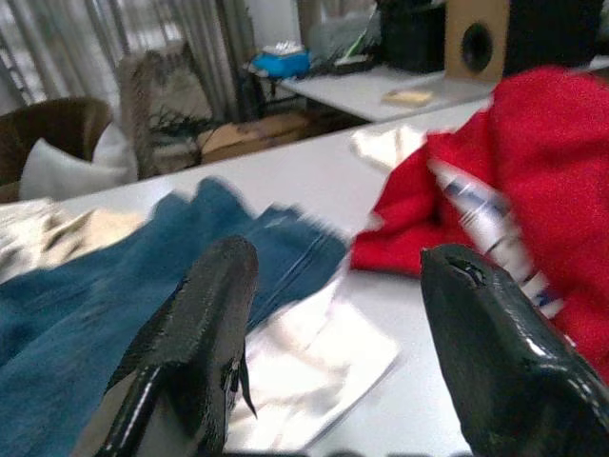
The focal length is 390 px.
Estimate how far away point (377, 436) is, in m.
0.24
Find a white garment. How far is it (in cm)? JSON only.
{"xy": [316, 356], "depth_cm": 28.1}
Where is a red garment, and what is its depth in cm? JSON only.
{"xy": [538, 147], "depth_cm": 28.6}
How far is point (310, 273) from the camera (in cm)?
33.8
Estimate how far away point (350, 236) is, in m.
0.43
